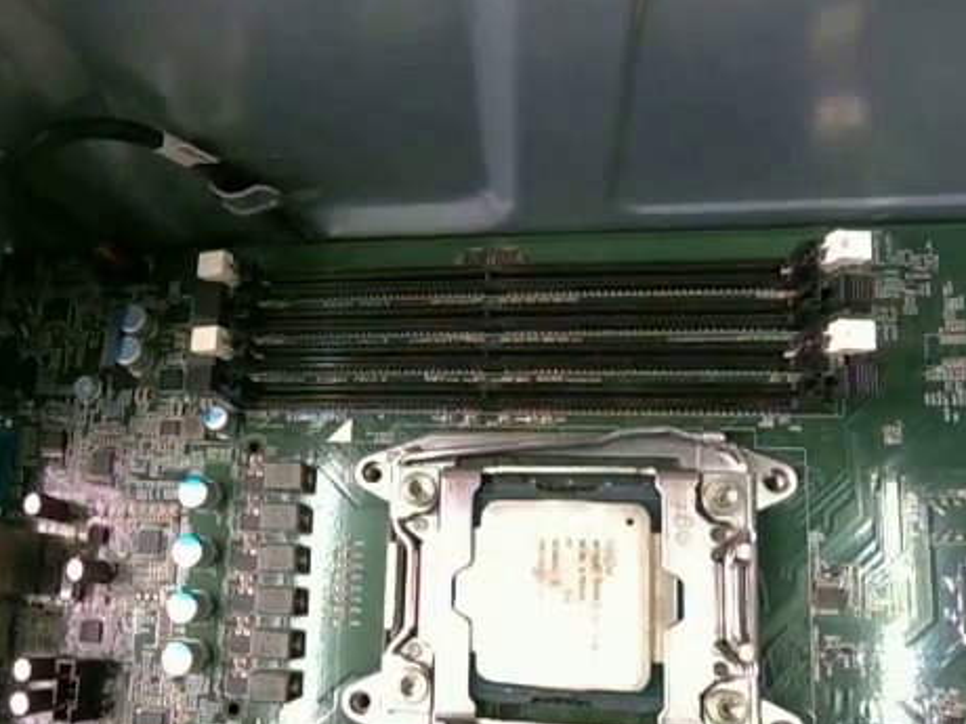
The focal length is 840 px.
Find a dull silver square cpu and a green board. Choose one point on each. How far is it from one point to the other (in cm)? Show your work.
Dull silver square cpu: at (568, 588), depth ≈ 18.7 cm
Green board: at (937, 639), depth ≈ 17.8 cm
Offset across the image ≈ 7.8 cm
Depth offset = 18.7 − 17.8 = 0.9 cm
Distance = √(offset across the image² + depth offset²) = √(7.8² + 0.9²) = 7.9 cm
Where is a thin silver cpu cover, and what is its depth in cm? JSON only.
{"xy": [433, 597], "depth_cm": 19.5}
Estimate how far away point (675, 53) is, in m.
0.146
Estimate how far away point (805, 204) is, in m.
0.193
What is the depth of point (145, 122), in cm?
18.2
